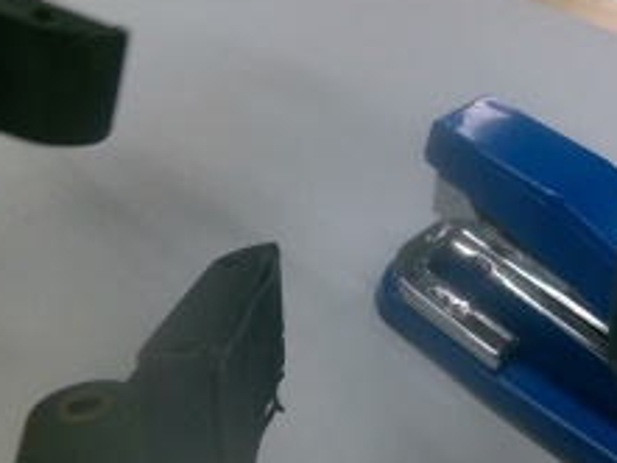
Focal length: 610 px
<question>Which of pixel 210,73 and pixel 202,154 is at the front, depth-wise?</question>
<answer>pixel 202,154</answer>
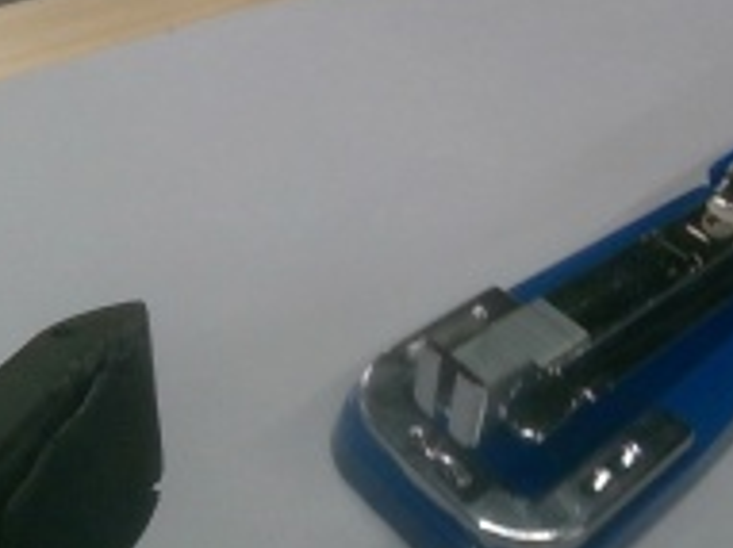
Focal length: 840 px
<question>Which of pixel 424,523 and pixel 113,358 is at the front, depth-wise?</question>
<answer>pixel 113,358</answer>
